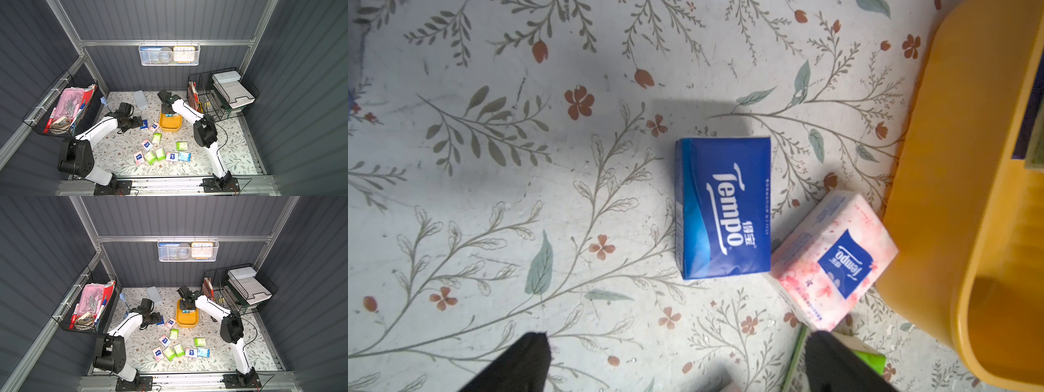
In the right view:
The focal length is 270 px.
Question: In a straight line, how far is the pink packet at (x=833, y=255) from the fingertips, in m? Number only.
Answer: 0.120

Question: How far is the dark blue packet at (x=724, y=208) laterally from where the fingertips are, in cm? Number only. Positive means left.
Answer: -2.8

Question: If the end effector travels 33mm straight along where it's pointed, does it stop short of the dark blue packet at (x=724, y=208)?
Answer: Yep.

